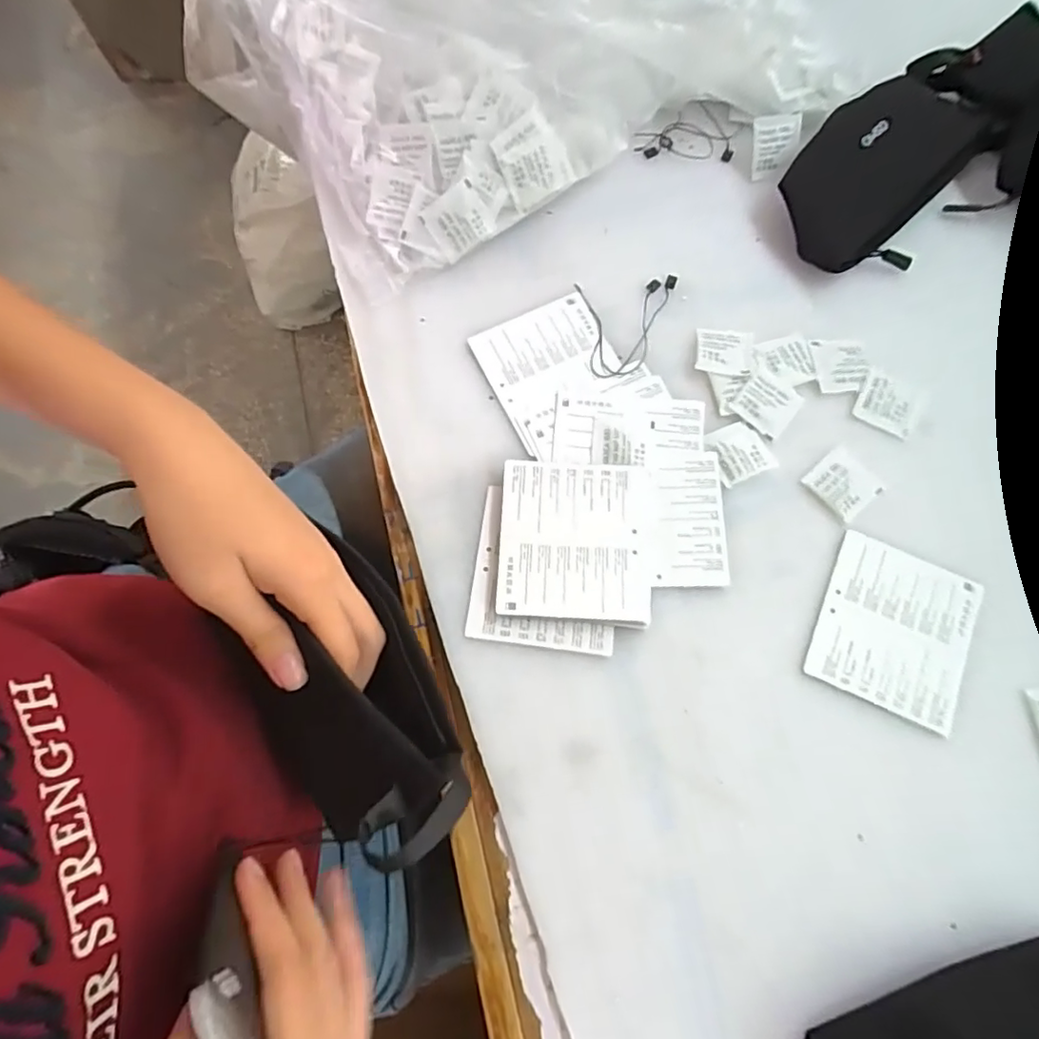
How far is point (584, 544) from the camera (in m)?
0.37
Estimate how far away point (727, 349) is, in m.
0.42
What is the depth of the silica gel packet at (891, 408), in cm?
41.5
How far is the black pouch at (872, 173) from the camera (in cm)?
44.7
